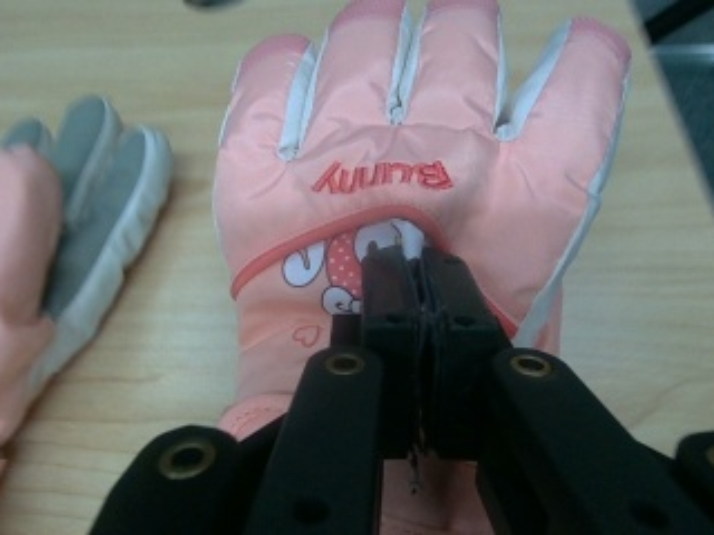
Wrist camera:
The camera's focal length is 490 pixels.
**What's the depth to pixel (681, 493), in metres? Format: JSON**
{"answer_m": 0.049}

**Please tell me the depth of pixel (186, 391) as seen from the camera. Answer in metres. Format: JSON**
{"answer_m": 0.183}

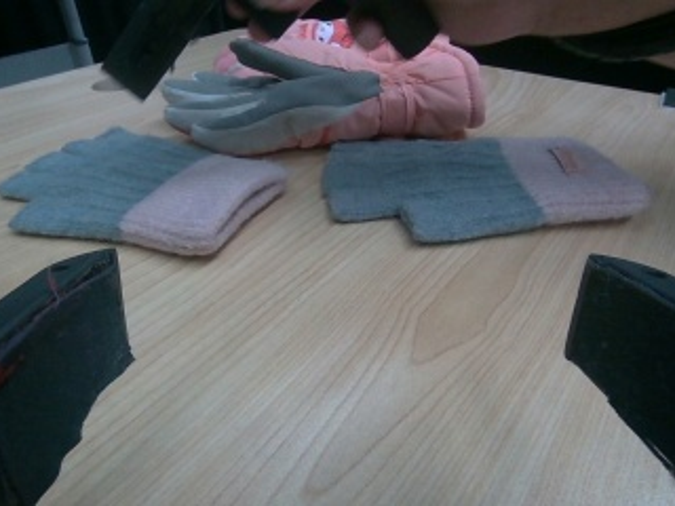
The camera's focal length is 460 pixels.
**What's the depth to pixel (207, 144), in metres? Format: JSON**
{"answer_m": 0.277}

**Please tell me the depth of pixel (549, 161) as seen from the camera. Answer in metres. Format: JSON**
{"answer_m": 0.264}

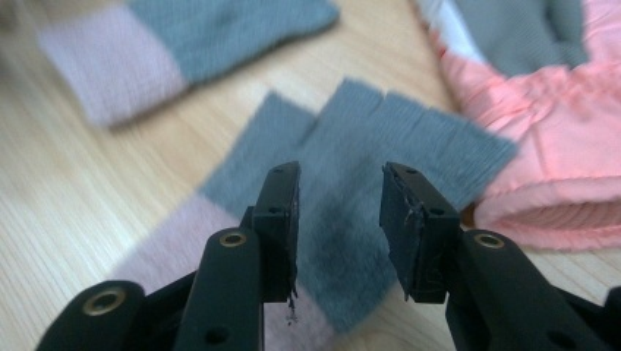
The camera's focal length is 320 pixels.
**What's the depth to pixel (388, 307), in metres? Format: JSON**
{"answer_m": 0.126}

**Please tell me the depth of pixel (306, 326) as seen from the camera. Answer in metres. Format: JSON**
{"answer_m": 0.126}

